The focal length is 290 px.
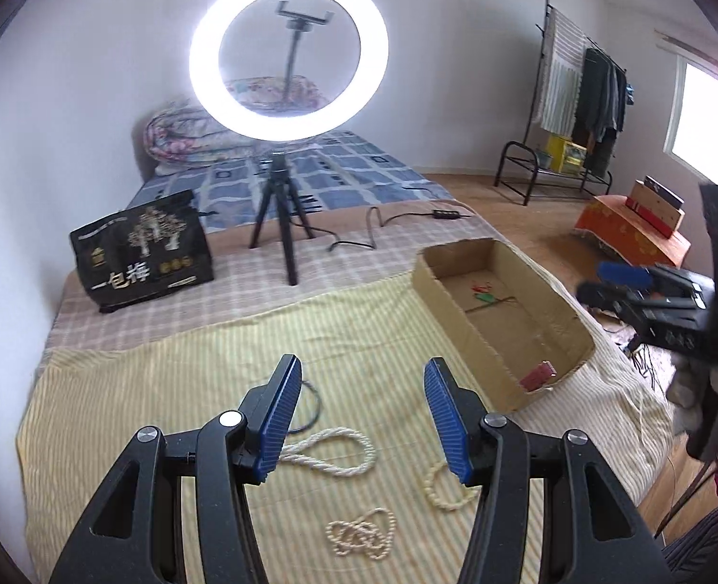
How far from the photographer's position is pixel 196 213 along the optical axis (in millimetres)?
383

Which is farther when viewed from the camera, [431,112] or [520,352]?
[431,112]

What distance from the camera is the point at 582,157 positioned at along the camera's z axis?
5.442 feet

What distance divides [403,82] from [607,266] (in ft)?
5.671

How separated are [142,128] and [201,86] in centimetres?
95.8

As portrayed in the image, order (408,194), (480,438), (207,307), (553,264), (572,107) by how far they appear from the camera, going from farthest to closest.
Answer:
(572,107) → (553,264) → (408,194) → (207,307) → (480,438)

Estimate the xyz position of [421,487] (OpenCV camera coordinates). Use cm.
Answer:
(6.0, 18.9, 23.4)

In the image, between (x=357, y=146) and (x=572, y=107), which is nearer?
(x=357, y=146)

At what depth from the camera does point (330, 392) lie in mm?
312

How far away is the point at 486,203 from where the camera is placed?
1.604 m

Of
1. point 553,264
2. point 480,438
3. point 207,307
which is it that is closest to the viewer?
point 480,438

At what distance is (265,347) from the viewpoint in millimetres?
349

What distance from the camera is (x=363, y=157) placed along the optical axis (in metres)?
1.079

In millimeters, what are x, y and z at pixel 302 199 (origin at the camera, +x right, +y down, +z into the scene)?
(-147, -240, 725)

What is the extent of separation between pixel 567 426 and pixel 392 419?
0.756ft

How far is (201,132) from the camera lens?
2.808 feet

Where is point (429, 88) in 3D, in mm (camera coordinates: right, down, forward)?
(439, -1267, 1473)

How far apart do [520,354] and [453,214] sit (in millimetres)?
405

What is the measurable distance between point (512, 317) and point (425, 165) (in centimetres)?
173.9

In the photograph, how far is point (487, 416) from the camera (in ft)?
0.248

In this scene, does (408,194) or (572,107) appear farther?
(572,107)

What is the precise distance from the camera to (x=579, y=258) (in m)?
1.233

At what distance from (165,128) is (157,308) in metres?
0.823
